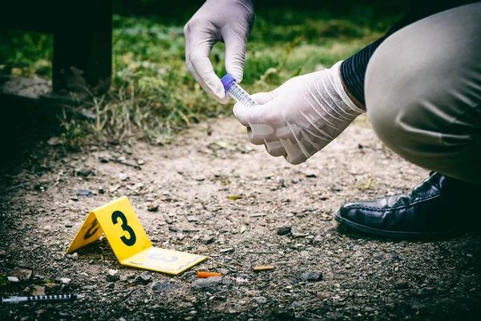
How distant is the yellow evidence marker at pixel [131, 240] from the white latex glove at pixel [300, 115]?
Approximately 12 inches.
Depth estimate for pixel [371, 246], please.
Approximately 41 inches.
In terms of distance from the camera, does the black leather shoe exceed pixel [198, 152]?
No.
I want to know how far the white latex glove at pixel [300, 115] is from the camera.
Approximately 40 inches.
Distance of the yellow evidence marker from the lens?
Approximately 39 inches.
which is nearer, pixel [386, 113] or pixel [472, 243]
Pixel [386, 113].
